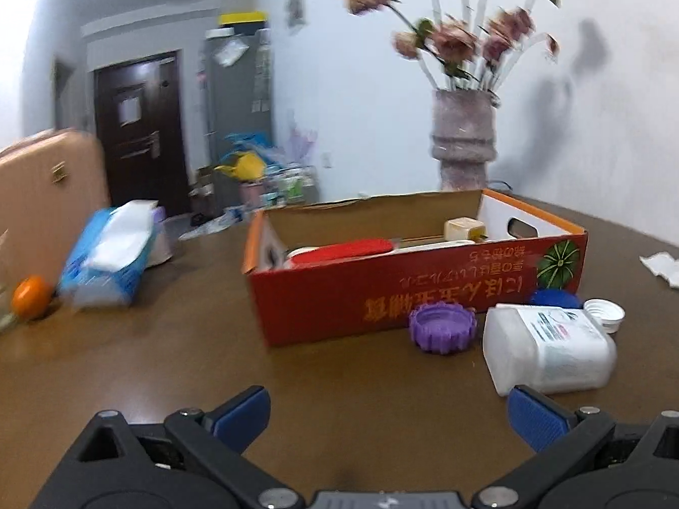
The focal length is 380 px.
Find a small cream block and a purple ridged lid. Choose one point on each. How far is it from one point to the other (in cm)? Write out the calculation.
Small cream block: pixel (462, 228), depth ≈ 49.1 cm
Purple ridged lid: pixel (442, 326), depth ≈ 29.2 cm
Gap in the image plane ≈ 12.7 cm
Depth gap = 49.1 - 29.2 = 19.9 cm
Total distance = √(gap in the image plane² + depth gap²) = √(12.7² + 19.9²) = 23.6 cm
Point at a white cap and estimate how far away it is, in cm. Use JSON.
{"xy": [604, 312], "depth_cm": 31.0}
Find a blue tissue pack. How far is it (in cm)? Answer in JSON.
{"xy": [109, 261], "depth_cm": 34.7}
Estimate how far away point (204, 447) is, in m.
0.074
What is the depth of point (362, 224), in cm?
51.0
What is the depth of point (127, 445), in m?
0.068
